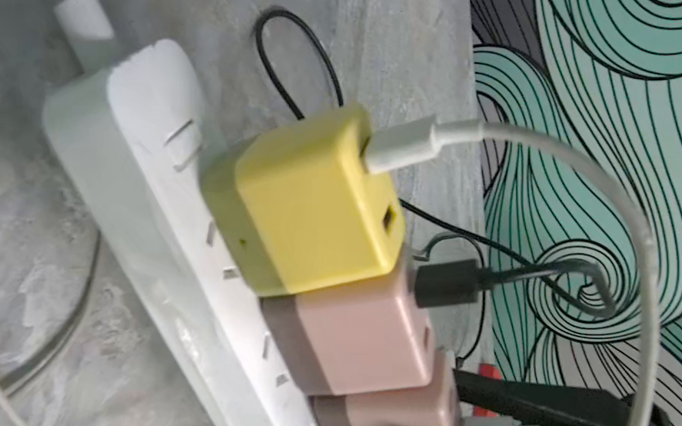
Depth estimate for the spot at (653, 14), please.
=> 59.6 centimeters or so.
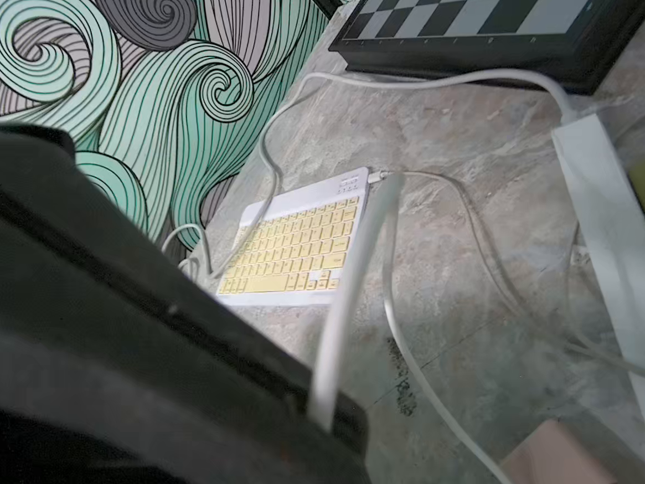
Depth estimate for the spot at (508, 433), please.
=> 22.2 centimeters or so.
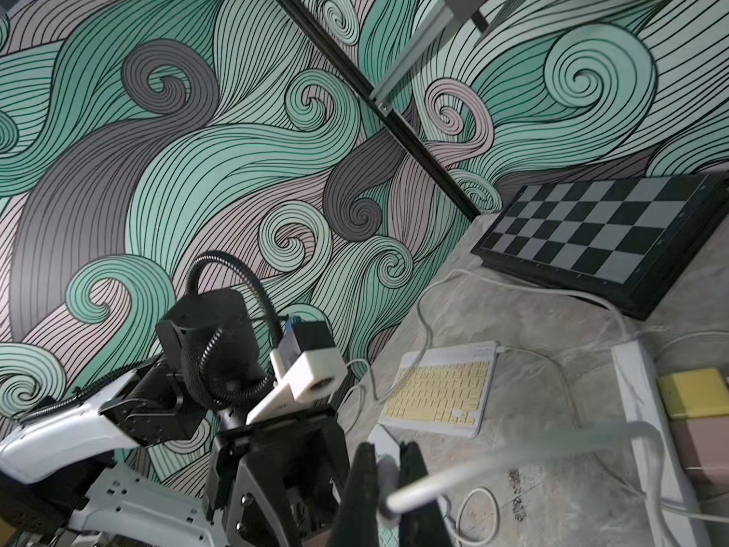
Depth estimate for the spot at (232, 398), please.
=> 30.0 centimeters or so.
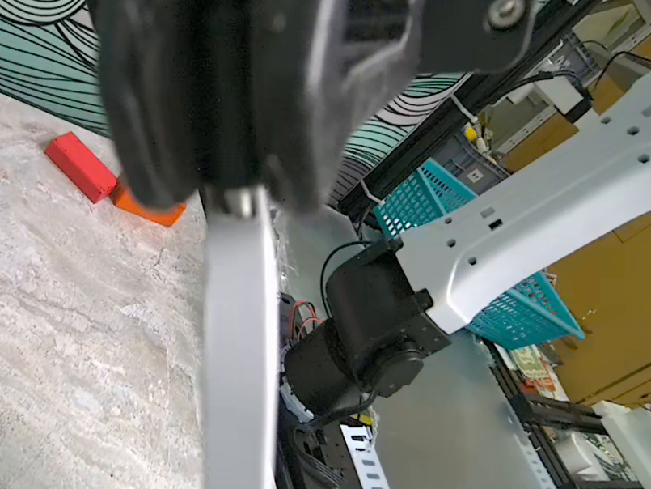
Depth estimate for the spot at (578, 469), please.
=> 84.9 centimeters or so.
